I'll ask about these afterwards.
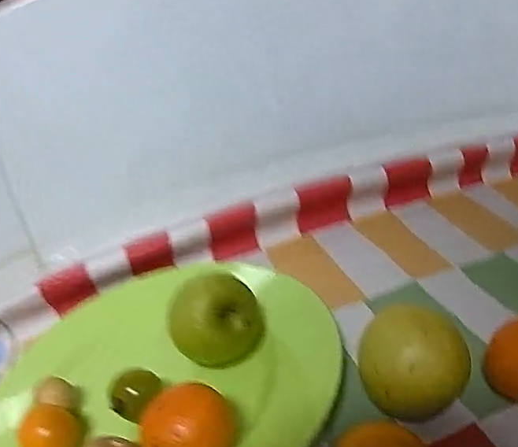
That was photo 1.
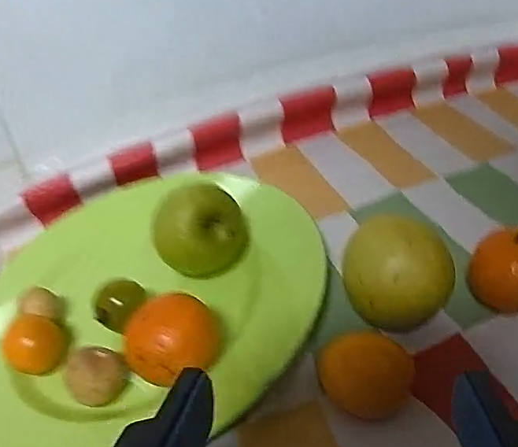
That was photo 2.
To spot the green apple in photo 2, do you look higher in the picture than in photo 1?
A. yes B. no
A
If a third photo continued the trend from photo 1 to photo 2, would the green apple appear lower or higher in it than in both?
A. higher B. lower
A
